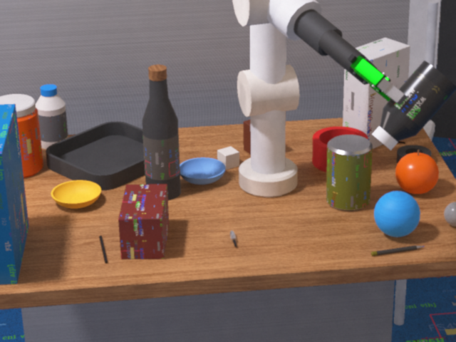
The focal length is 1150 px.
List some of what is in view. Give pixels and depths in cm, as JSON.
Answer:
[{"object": "pen", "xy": [395, 250], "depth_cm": 178.6}, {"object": "can", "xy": [348, 172], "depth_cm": 187.6}]

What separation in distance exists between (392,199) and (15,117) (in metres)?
0.601

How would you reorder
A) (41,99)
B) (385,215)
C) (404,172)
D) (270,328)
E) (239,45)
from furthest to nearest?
(270,328)
(239,45)
(41,99)
(404,172)
(385,215)

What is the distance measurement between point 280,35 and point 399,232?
0.368 meters

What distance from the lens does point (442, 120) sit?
14.089ft

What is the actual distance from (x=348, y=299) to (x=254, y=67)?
870 millimetres

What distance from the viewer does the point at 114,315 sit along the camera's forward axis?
2539mm

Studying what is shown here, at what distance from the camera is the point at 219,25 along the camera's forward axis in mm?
2264

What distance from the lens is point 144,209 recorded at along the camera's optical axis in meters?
1.781

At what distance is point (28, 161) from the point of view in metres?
2.028

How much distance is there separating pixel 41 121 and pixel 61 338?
63.0 cm

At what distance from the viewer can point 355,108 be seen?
2100mm

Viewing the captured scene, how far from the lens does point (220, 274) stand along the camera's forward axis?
174.3 centimetres

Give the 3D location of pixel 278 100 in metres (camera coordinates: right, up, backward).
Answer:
(0.083, 0.116, -1.895)

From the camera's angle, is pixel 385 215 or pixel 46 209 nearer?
pixel 385 215

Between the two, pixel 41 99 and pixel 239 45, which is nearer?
pixel 41 99

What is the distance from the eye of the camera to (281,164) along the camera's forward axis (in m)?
1.966

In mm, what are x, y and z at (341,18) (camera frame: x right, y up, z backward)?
(226, 302, -2285)
